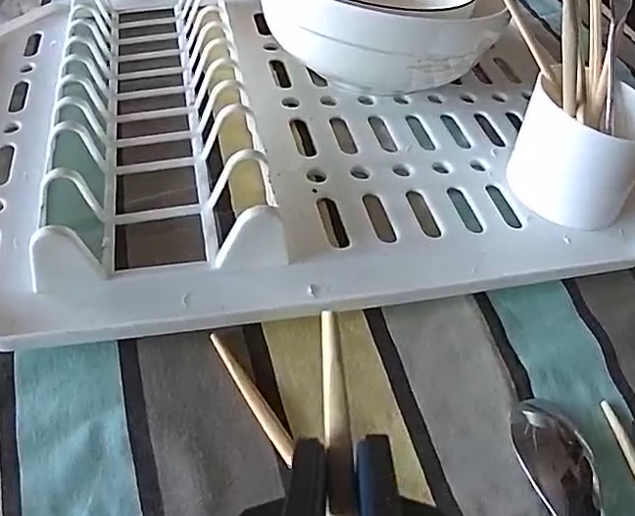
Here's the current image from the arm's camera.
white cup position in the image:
column 582, row 161
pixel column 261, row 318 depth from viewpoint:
238 mm
